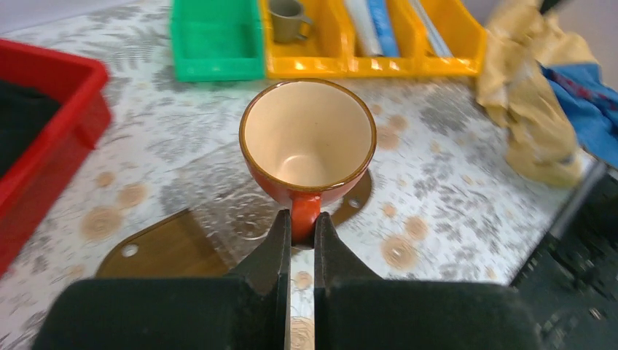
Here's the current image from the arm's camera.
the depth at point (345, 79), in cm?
51.0
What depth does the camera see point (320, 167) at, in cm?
16.5
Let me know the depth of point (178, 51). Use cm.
40.9
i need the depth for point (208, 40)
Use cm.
50.9
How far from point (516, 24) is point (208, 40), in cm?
53.1
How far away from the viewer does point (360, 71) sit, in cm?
47.3
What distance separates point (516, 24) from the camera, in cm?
54.2
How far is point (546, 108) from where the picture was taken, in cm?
46.4
